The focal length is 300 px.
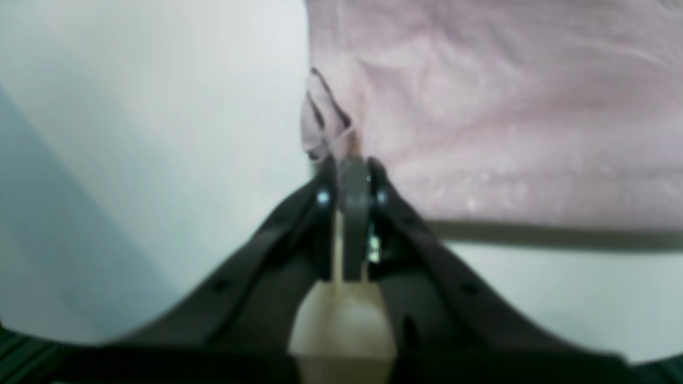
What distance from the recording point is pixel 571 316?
151 millimetres

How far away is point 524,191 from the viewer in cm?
13.6

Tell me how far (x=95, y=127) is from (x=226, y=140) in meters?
0.076

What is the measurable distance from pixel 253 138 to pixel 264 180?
2.2 cm

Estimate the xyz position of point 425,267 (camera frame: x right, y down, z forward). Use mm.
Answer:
(20, 18, 69)

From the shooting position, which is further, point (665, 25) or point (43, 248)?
point (43, 248)

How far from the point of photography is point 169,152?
0.520 feet

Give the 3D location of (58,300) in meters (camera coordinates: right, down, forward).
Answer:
(-0.177, 0.068, 0.183)

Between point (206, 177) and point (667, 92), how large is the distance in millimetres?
225

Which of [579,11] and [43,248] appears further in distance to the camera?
[43,248]

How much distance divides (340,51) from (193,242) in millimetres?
127

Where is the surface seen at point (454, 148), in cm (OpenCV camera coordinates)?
(5.1, -2.0, 13.3)

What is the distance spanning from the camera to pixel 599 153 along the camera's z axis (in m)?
0.136

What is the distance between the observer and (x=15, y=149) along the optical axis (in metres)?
0.171

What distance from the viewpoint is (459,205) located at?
13.6 cm

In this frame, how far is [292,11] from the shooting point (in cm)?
14.0

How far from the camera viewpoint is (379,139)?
133 millimetres

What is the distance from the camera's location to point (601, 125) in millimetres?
135

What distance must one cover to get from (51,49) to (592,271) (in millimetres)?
308

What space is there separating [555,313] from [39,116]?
0.302 metres

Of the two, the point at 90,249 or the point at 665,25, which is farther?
the point at 90,249
